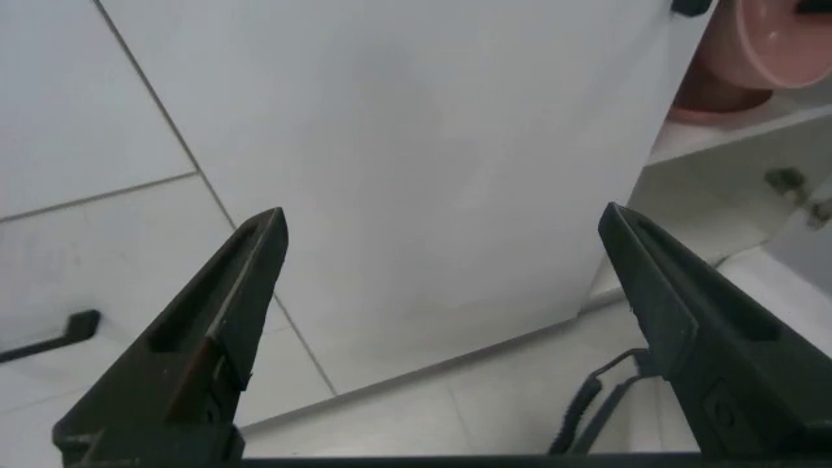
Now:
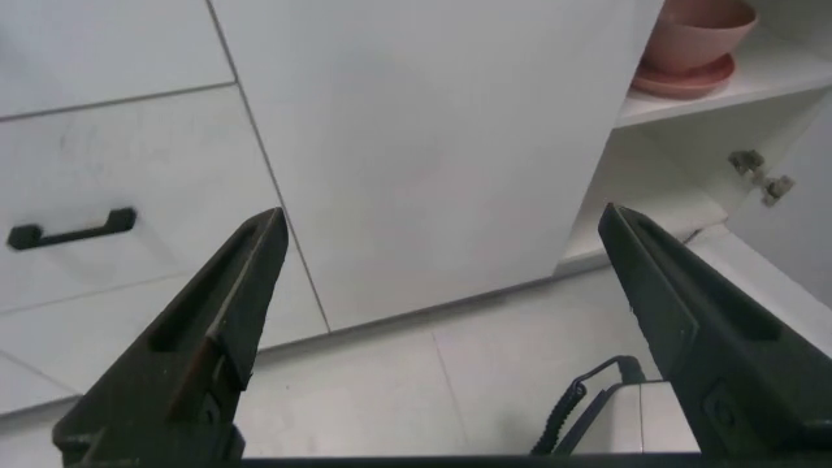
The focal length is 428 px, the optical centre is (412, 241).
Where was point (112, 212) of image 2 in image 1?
[71, 317]
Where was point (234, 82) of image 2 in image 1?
[195, 172]
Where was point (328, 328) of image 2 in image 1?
[333, 392]
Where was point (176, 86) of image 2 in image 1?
[124, 184]
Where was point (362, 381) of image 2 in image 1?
[374, 441]
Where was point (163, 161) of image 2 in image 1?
[122, 262]
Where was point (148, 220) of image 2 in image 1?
[115, 319]
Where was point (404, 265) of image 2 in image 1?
[414, 328]
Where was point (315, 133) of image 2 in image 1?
[299, 214]
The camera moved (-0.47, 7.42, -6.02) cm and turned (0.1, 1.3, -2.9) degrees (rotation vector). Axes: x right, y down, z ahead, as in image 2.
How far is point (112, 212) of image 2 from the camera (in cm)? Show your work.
Match in image 1: (71, 317)
Lens distortion: small
Without the rotation = (71, 317) rotated by (-0.1, -1.3, 2.9) degrees = (51, 301)
Shift in y = 301 - 212 = 89 px
Pixels from centre = 301 - 241 = 60 px
Depth = (focal length * move down - pixels from centre * move ahead) / shift = (428 * 7.42 - 60 * (-6.02)) / 89 = (3175.76 - (-361.2)) / 89 = 3536.96 / 89 = 39.7 cm
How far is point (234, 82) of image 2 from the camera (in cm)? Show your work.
Match in image 1: (195, 172)
Lens distortion: small
Without the rotation = (195, 172) rotated by (-0.1, -1.3, 2.9) degrees = (187, 161)
Shift in y = 161 - 82 = 79 px
Pixels from centre = 161 - 241 = -80 px
Depth = (focal length * move down - pixels from centre * move ahead) / shift = (428 * 7.42 - (-80) * (-6.02)) / 79 = (3175.76 - 481.6) / 79 = 2694.16 / 79 = 34.1 cm
